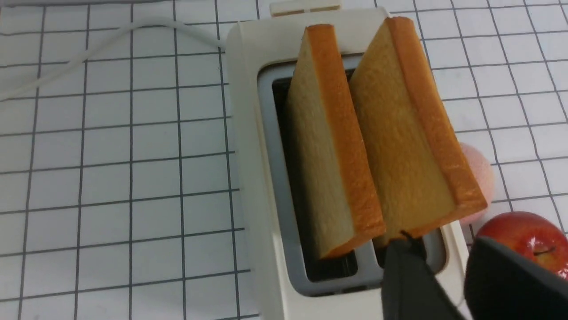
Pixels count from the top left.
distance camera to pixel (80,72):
436 mm
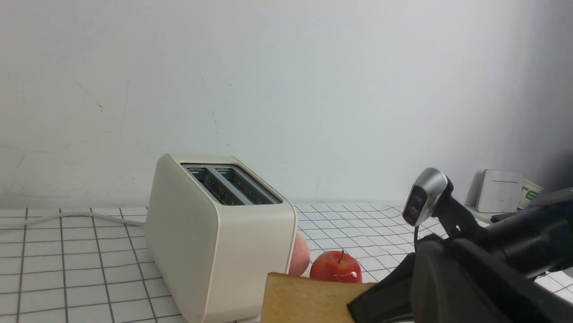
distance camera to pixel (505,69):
1179 mm
